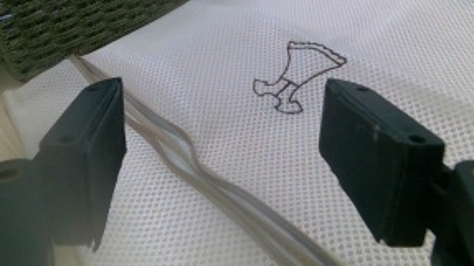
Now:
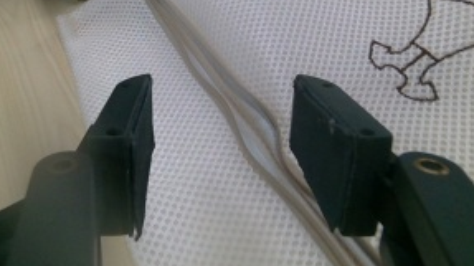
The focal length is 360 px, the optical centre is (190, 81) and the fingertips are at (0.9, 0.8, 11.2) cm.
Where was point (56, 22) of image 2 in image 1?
[4, 96]
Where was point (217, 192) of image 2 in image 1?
[159, 209]
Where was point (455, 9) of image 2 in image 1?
[303, 53]
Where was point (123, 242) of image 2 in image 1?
[76, 260]
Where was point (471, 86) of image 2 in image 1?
[321, 98]
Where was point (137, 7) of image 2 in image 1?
[76, 79]
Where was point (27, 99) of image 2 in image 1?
out of view
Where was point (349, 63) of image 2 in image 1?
[239, 94]
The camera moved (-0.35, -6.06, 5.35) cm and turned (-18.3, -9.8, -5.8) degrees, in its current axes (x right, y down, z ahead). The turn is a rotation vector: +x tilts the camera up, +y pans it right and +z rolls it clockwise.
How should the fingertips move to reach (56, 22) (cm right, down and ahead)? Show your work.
Same point in image 1: (4, 96)
Lens distortion: small
Without the rotation = (4, 96) rotated by (18.3, 9.8, 5.8) degrees = (75, -34)
Disparity in y = -34 - 22 = -56 px
Pixels from centre = -34 - 81 = -115 px
Depth = (focal length * move down - pixels from centre * move ahead) / disparity = (360 * (-6.06) - (-115) * 5.35) / (-56) = (-2181.6 - (-615.25)) / (-56) = -1566.35 / (-56) = 28.0 cm
Right of the camera = (x - centre x) * depth / focal length = (56 - 190) * 28.0 / 360 = -10.4 cm
Down from the camera = (y - centre y) * depth / focal length = (22 - 81) * 28.0 / 360 = -4.6 cm
Offset = (right, down, depth) - fingertips = (-10.4, -4.6, 28.0) - (0.9, 0.8, 11.2) = (-11.3, -5.4, 16.8) cm
Would the fingertips close on that exact spot? no
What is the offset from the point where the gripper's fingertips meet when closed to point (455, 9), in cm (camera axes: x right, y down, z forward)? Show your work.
Same point in image 1: (303, 53)
Lens distortion: small
Without the rotation = (303, 53) rotated by (18.3, 9.8, 5.8) degrees = (397, -60)
Disparity in y = -60 - 9 = -69 px
Pixels from centre = -60 - 81 = -141 px
Depth = (focal length * move down - pixels from centre * move ahead) / disparity = (360 * (-6.06) - (-141) * 5.35) / (-69) = (-2181.6 - (-754.35)) / (-69) = -1427.25 / (-69) = 20.7 cm
Right of the camera ≈ 15.4 cm
Down from the camera ≈ -4.2 cm
Offset = (right, down, depth) - fingertips = (15.4, -4.2, 20.7) - (0.9, 0.8, 11.2) = (14.5, -5.0, 9.5) cm
Would the fingertips close on that exact spot? no
